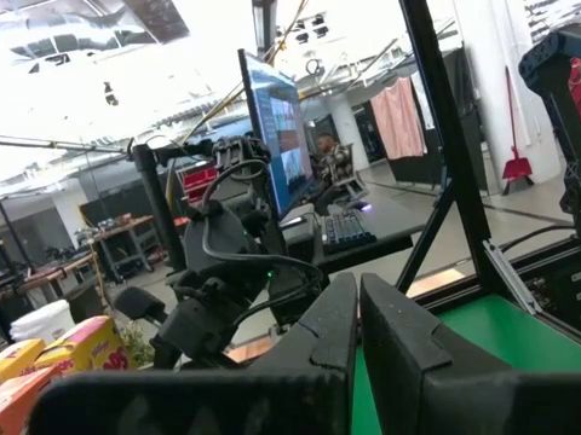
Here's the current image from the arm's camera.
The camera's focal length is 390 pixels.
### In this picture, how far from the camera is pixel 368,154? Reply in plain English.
The depth of pixel 368,154 is 522.4 cm.

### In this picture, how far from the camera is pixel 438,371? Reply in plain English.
The depth of pixel 438,371 is 5.5 cm.

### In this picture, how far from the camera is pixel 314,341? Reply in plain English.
The depth of pixel 314,341 is 6.7 cm.

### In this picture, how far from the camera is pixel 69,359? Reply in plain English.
The depth of pixel 69,359 is 35.2 cm.

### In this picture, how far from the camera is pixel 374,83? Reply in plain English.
The depth of pixel 374,83 is 512.2 cm.

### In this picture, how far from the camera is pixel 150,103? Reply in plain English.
The depth of pixel 150,103 is 482.7 cm.

